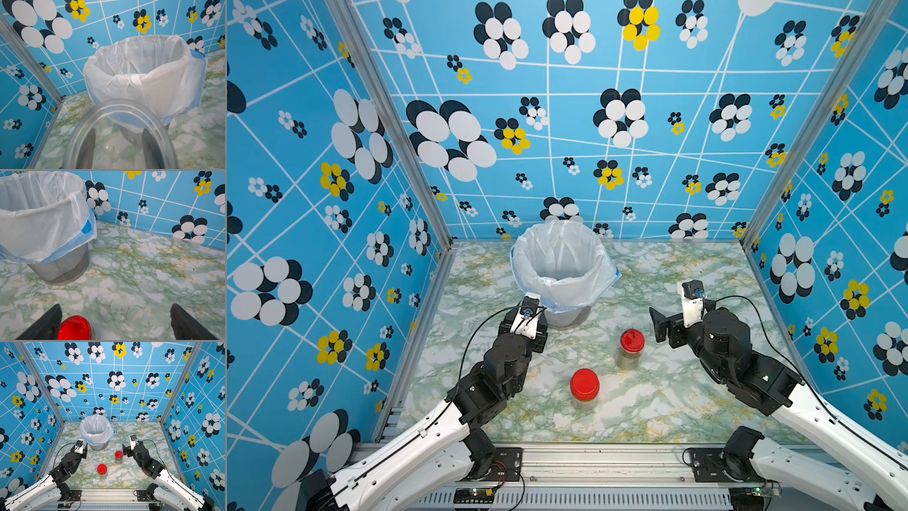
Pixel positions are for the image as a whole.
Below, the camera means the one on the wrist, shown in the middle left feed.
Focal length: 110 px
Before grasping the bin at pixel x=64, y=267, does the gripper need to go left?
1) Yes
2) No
1
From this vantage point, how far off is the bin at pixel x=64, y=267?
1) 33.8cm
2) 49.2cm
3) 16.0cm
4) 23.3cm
1
